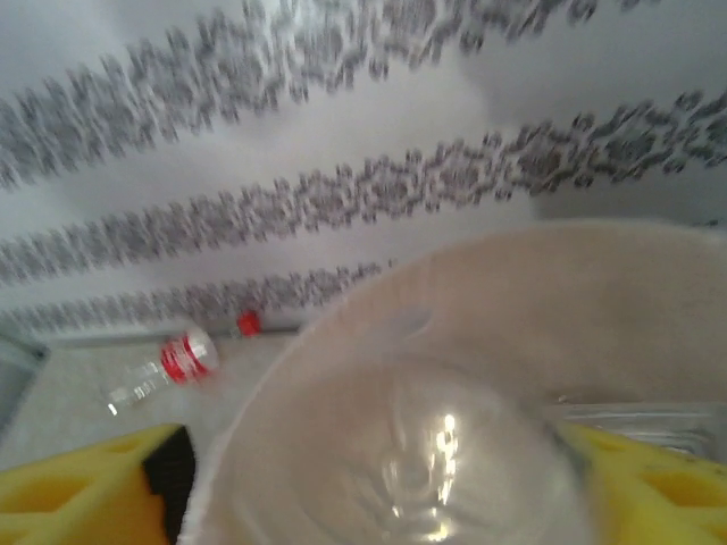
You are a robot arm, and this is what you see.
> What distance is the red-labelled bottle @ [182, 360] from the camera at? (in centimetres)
I'd say 56.5 cm.
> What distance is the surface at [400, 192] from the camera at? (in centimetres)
I'd say 37.7 cm.
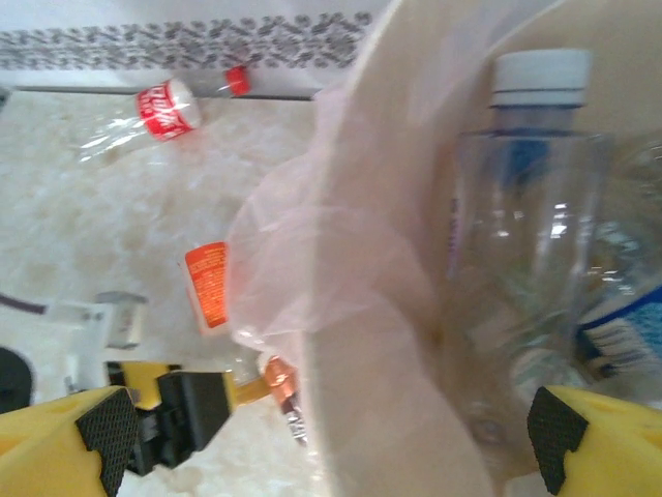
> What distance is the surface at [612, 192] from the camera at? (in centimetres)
I'd say 21.7 cm.
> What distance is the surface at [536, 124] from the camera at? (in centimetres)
I'd say 14.6 cm.
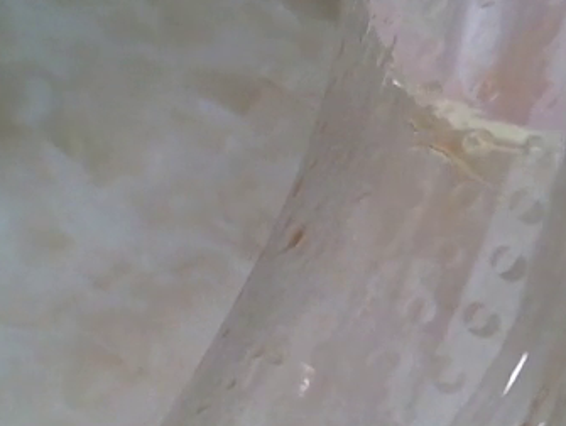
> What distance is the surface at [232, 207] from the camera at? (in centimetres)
I'd say 34.3 cm.
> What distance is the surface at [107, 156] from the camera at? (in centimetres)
I'd say 32.5 cm.
